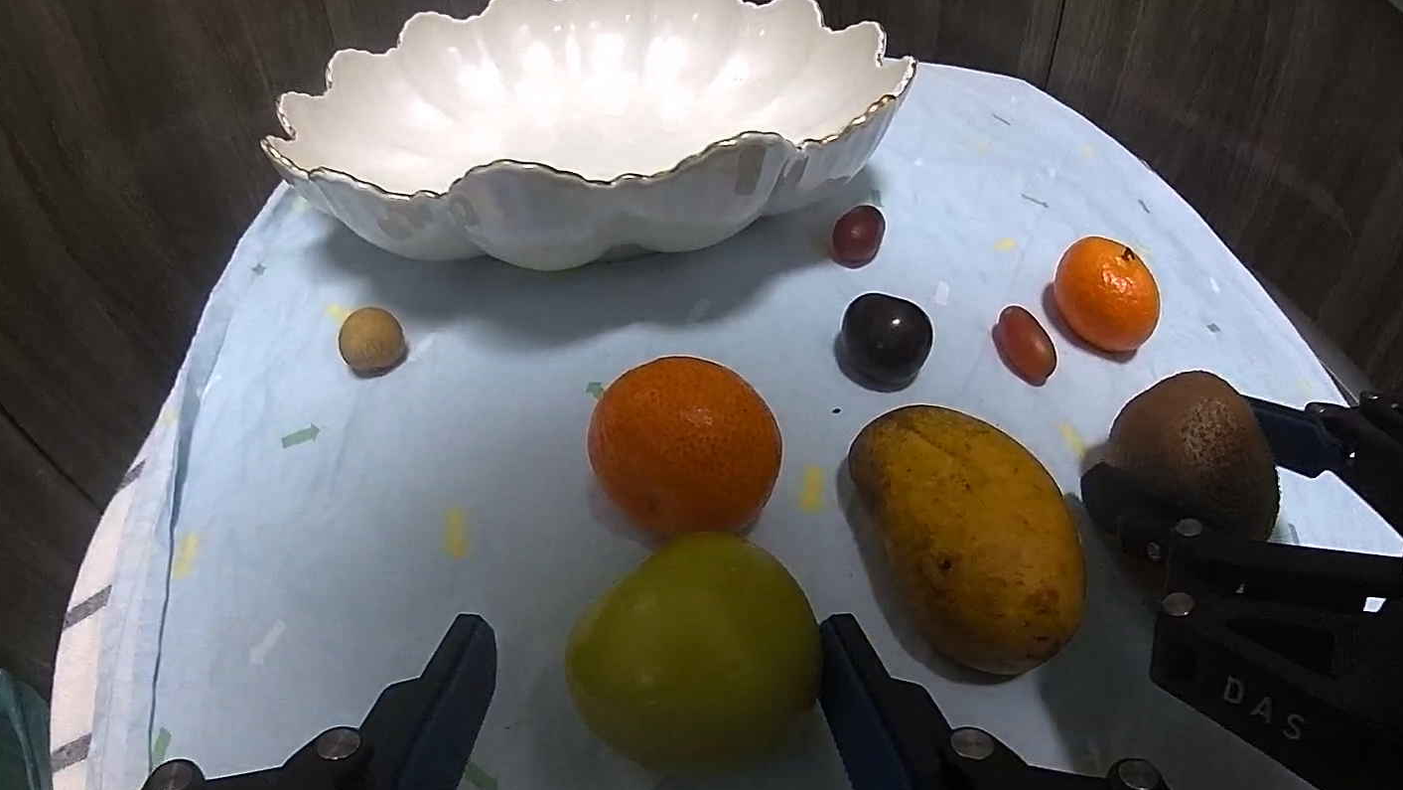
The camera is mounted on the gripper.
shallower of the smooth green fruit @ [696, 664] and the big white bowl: smooth green fruit
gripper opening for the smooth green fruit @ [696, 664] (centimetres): 4.4
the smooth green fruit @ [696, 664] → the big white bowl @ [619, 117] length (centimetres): 30.5
